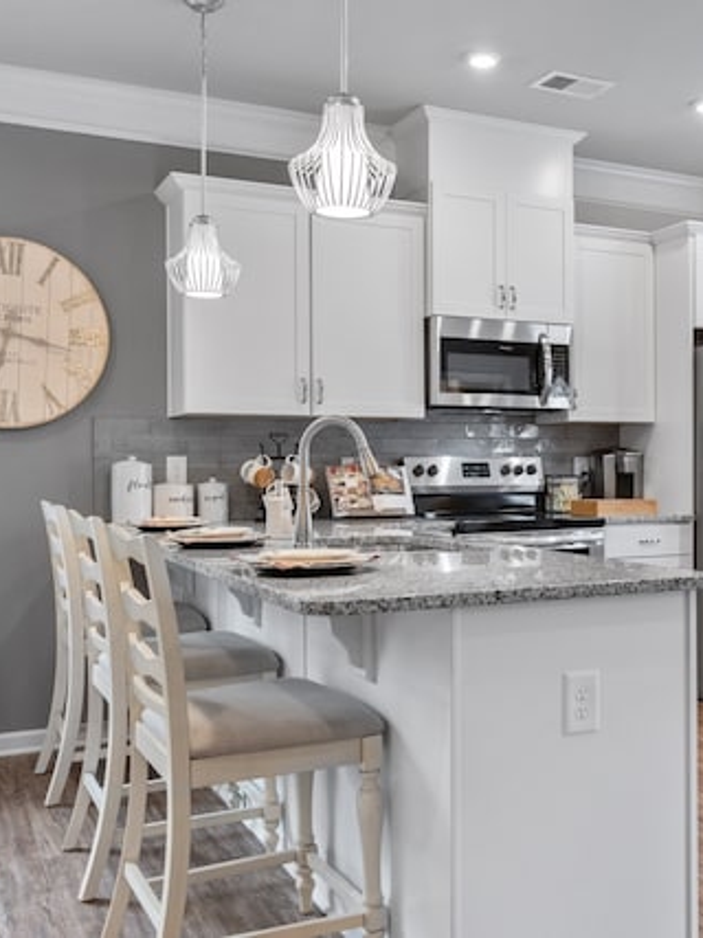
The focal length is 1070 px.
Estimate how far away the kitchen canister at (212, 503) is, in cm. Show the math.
Edge pixels: (212, 477), (212, 525)
True span ≈ 19.8 cm
Span in the image = 525 − 477 = 48 px
Distance = focal length × true span / span in the image = 1070 × 19.8 / 48 = 441.4 cm
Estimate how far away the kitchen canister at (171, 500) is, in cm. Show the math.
Edge pixels: (152, 500), (194, 500)
True span ≈ 16.9 cm
Span in the image = 194 − 152 = 42 px
Distance = focal length × true span / span in the image = 1070 × 16.9 / 42 = 430.5 cm
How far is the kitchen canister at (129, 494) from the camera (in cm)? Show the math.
Edge pixels: (132, 456), (132, 525)
True span ≈ 27.2 cm
Span in the image = 525 − 456 = 69 px
Distance = focal length × true span / span in the image = 1070 × 27.2 / 69 = 421.8 cm
